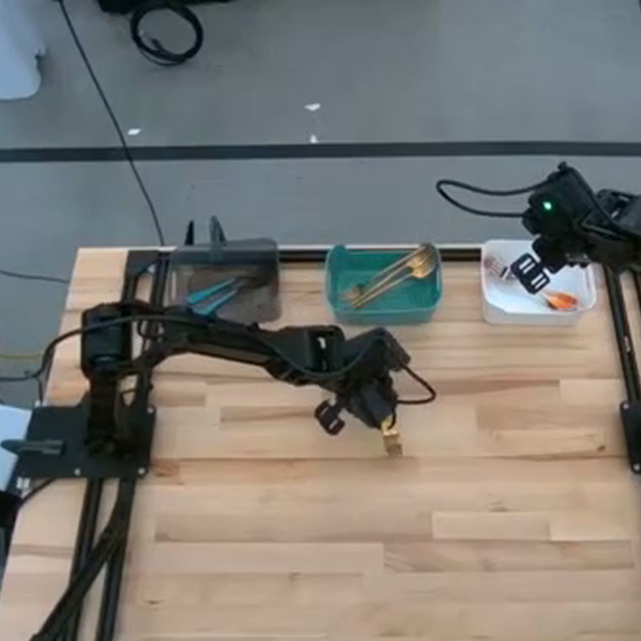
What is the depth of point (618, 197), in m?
0.774
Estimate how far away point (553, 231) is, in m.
0.860
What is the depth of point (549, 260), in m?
0.899
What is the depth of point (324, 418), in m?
0.994
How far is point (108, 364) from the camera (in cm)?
69.4
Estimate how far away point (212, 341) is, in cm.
73.8
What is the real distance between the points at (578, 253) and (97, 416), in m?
0.706
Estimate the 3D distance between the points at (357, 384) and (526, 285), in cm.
29.1
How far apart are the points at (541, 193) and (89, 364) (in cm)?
58.2
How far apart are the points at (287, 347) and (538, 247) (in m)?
0.403
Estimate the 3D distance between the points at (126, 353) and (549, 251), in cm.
60.0
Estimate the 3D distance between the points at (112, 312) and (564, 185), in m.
0.568
